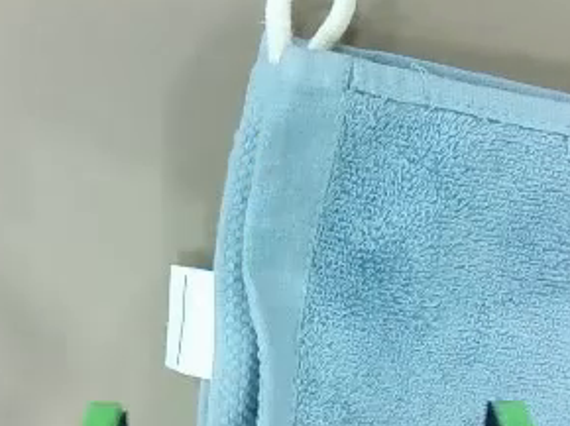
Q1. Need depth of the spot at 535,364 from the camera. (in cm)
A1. From where the picture was taken, the spot at 535,364 is about 19.2 centimetres away.

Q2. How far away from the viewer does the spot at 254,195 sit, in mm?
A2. The estimated depth of the spot at 254,195 from the camera is 177 millimetres.

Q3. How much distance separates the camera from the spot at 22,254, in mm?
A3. The camera sees the spot at 22,254 at a depth of 212 millimetres.

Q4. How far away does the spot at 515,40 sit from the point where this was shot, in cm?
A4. In camera coordinates, the spot at 515,40 has a depth of 17.8 centimetres.

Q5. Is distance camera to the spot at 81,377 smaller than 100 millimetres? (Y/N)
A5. N

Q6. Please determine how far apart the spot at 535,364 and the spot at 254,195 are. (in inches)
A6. The spot at 535,364 and the spot at 254,195 are 3.7 inches apart.

